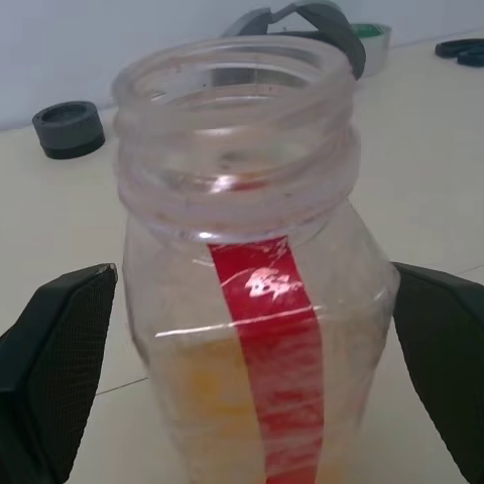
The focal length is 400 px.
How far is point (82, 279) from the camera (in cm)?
8.1
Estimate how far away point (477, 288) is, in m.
0.074
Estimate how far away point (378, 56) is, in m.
0.433
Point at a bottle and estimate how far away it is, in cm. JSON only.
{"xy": [283, 353], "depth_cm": 7.2}
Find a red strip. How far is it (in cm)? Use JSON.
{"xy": [263, 287], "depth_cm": 7.2}
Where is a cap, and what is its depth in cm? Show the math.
Location: (69, 126)
Opposite edges: (39, 140), (98, 120)
Size in the image = √((98 − 39)² + (140 − 120)²) = 62 px
True size ≈ 5.6 cm
Distance = focal length × true size ÷ size in the image = 400 × 5.6 ÷ 62 = 36.1 cm
